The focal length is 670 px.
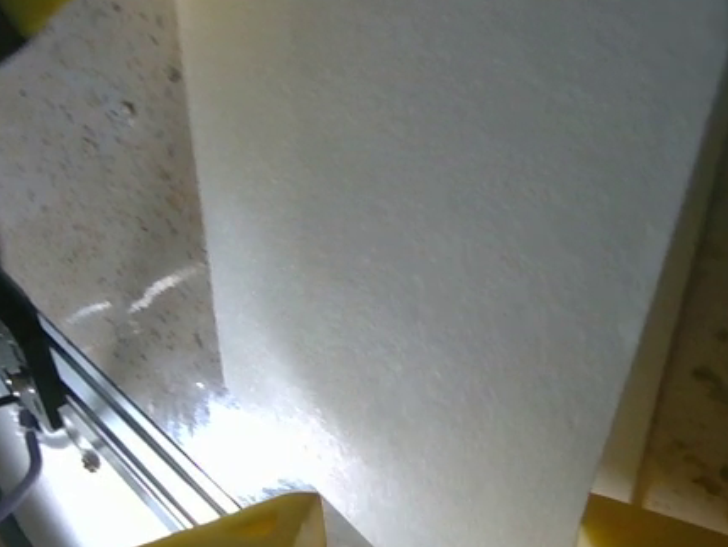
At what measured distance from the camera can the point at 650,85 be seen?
0.06 metres

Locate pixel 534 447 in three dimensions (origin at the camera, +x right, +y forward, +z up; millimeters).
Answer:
(26, 99, -27)

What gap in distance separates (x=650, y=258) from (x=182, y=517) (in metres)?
0.24

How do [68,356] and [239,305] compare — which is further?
[68,356]

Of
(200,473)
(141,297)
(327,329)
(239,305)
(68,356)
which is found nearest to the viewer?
(327,329)

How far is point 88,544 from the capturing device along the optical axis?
0.50 metres

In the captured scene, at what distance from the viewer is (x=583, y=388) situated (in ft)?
0.28

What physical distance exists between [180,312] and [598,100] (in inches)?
5.37

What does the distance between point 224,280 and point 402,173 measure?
70mm

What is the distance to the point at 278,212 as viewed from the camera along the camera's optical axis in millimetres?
124

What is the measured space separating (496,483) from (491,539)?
15 mm

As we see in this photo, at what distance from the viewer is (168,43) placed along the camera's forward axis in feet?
0.42

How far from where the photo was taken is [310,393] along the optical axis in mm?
145

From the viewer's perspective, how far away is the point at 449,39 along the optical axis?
8.0 cm

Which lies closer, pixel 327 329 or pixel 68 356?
pixel 327 329

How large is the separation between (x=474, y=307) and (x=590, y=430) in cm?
2.4

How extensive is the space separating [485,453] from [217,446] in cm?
11.7

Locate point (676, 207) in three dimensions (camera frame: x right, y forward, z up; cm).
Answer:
(3.3, 6.7, 0.7)

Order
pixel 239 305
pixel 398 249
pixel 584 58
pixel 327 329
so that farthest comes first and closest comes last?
pixel 239 305, pixel 327 329, pixel 398 249, pixel 584 58

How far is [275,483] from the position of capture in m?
0.18

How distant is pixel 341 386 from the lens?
0.439ft

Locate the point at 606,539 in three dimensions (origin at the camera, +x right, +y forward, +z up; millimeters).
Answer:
(27, 72, -30)

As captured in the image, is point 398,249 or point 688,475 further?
point 398,249
